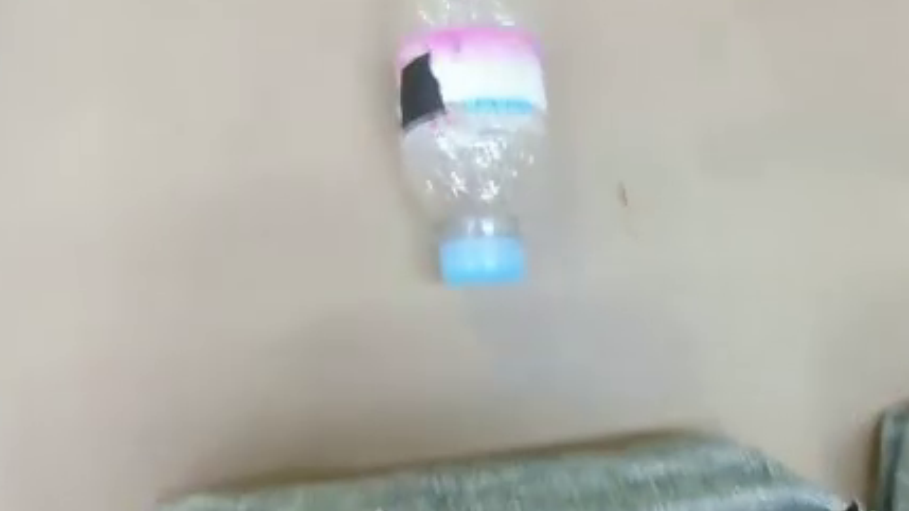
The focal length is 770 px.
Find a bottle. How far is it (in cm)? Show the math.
Position in the image: (473, 100)
Edges: (401, 73), (541, 68)
Apparent span = √((541 - 401)² + (73 - 68)²) = 140 px
Real span ≈ 5.2 cm
Distance from the camera = focal length · real span / apparent span = 770 · 5.2 / 140 = 28.6 cm
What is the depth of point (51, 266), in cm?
27.4
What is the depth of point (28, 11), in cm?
26.1
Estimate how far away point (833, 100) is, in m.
0.35
